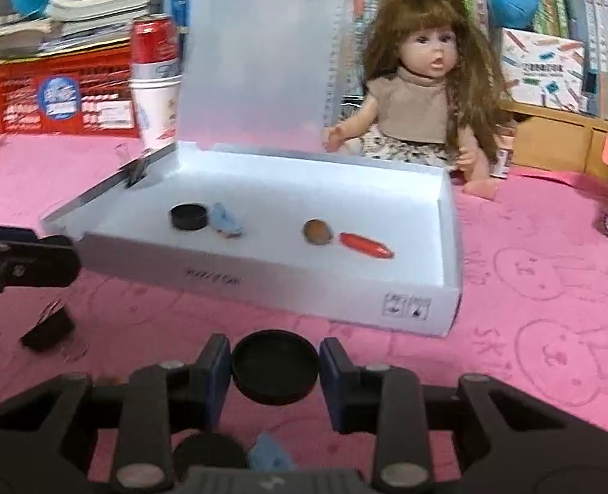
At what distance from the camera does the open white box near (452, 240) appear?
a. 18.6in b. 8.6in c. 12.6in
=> c
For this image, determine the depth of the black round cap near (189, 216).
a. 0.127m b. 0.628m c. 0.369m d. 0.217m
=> c
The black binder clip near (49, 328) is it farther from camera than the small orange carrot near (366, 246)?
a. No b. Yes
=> a
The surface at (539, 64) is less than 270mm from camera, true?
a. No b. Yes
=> a
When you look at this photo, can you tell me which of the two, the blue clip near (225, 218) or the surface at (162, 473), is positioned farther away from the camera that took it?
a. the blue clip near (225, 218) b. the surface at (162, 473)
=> a
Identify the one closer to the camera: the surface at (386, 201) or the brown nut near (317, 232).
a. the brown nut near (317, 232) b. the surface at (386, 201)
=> a
